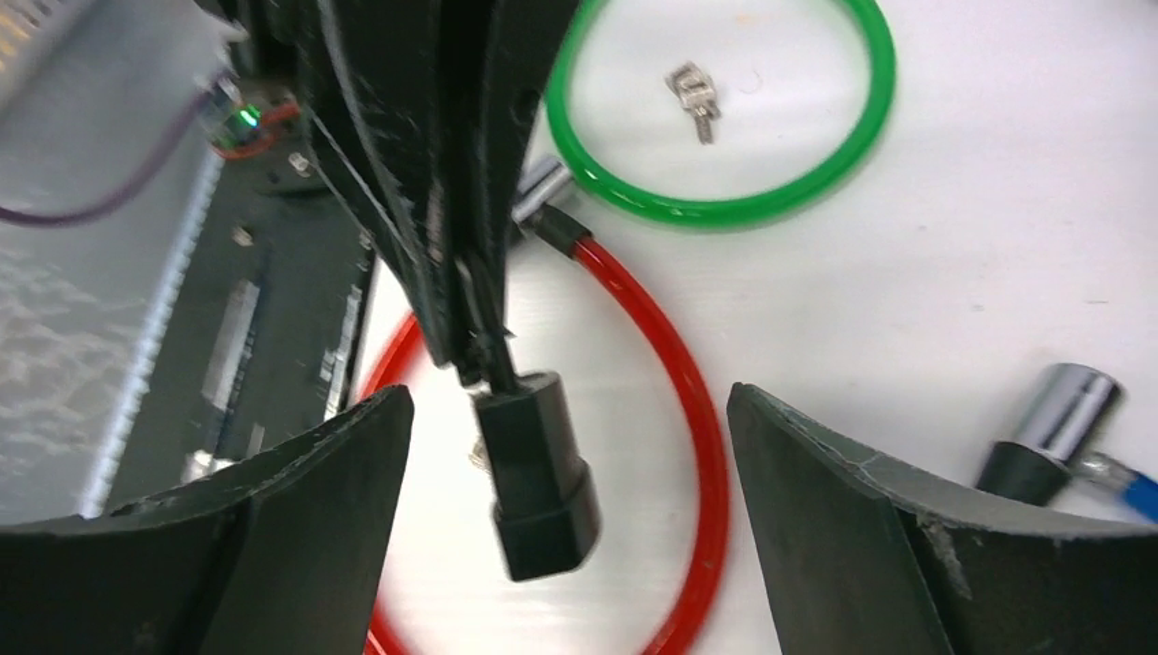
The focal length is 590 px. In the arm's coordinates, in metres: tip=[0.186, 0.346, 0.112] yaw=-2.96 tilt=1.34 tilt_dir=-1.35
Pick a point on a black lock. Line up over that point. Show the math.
Black lock: pixel (541, 474)
Going straight down, the gripper lands at: (613, 480)
Gap right in the picture ≈ -0.009 m
Gap up in the picture ≈ -0.018 m
Picture right, in the arm's axes = (cos(yaw), sin(yaw)) = (cos(-2.96), sin(-2.96)) = (-0.984, -0.181)
Picture up, in the arm's axes = (-sin(yaw), cos(yaw)) = (0.181, -0.984)
Move = gap right × picture right + gap up × picture up = -0.009 × (-0.984, -0.181) + (-0.018) × (0.181, -0.984) = (0.006, 0.019) m
New position = tip + move = (0.186, 0.346) + (0.006, 0.019) = (0.192, 0.365) m
Distance to move = √(0.006² + 0.019²) = 0.01992 m
Lined up before moving (within 0.02 m)? 0.01992 < 0.02, so yes
